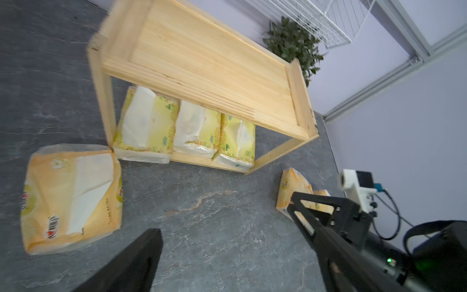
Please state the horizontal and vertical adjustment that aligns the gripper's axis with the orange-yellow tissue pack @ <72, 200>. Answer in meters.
The in-plane displacement from the gripper axis to the orange-yellow tissue pack @ <72, 200> amounts to 0.239 meters left and 0.089 meters down.

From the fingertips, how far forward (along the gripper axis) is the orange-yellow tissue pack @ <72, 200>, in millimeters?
The orange-yellow tissue pack @ <72, 200> is 117 millimeters ahead.

